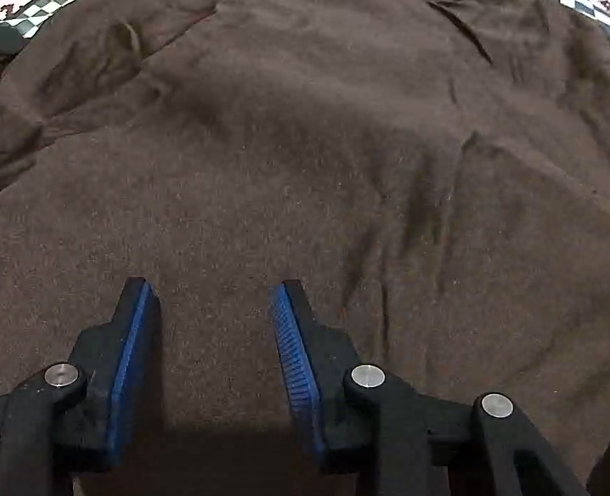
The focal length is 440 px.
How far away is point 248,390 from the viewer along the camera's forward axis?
11.5cm

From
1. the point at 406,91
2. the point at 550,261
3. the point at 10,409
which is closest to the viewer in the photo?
the point at 10,409

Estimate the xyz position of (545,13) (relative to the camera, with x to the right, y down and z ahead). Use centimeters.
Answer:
(15.0, -12.6, 20.2)

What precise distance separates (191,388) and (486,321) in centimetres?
9.0

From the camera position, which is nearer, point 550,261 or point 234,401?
point 234,401

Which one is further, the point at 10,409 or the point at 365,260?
the point at 365,260

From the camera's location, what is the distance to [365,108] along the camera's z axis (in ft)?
0.52

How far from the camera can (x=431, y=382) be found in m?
0.12

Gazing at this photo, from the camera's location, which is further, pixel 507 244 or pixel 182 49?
pixel 182 49

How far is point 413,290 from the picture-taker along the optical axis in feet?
0.44

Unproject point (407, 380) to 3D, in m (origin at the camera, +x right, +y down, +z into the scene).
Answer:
(0.031, 0.039, 0.122)

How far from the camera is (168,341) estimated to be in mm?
117

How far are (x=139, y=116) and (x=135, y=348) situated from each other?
0.356 feet

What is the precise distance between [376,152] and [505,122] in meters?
0.07

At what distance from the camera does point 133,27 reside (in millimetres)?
190

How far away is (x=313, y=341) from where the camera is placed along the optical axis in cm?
9.6

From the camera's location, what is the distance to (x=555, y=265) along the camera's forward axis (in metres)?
0.13

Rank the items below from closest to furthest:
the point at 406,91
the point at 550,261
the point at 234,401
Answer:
the point at 234,401 < the point at 550,261 < the point at 406,91

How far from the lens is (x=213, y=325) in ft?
0.40

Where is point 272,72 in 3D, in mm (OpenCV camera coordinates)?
(-12, -70, 166)

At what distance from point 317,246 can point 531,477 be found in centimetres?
9.5

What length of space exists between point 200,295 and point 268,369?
0.098ft

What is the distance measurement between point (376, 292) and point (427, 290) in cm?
1.7
